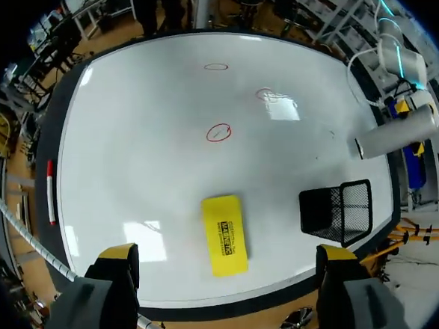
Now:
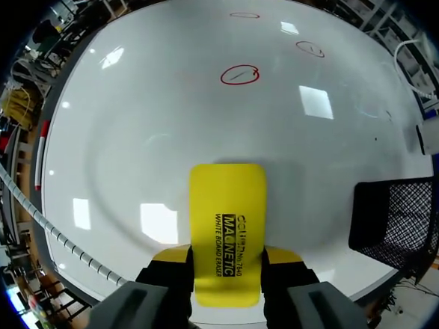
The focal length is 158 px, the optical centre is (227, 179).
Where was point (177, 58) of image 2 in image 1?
[172, 118]
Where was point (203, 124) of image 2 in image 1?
[200, 172]
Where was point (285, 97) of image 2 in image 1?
[248, 145]
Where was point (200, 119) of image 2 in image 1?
[198, 168]
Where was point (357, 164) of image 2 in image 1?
[301, 179]
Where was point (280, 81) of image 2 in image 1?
[245, 133]
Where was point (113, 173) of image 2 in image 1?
[142, 208]
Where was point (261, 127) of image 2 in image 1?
[235, 169]
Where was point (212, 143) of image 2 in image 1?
[208, 183]
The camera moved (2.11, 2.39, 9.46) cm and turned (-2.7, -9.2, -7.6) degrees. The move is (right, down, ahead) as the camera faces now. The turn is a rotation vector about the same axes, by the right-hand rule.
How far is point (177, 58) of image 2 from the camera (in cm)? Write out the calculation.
In image 1: (172, 118)
Lens distortion: too large to triangulate
Estimated depth ≈ 13.6 cm
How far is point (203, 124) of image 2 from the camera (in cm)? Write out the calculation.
In image 1: (200, 172)
Lens distortion: small
Corrected for the turn = (200, 172) rotated by (2.7, 9.2, 7.6) degrees = (227, 163)
Shift in y = 163 - 124 = 39 px
Pixels from centre = 163 - 179 = -16 px
Depth = (focal length · move down - pixels from centre · move ahead) / shift = (158 · 2.39 - (-16) · 9.46) / 39 = (377.62 - (-151.36)) / 39 = 528.98 / 39 = 13.6 cm
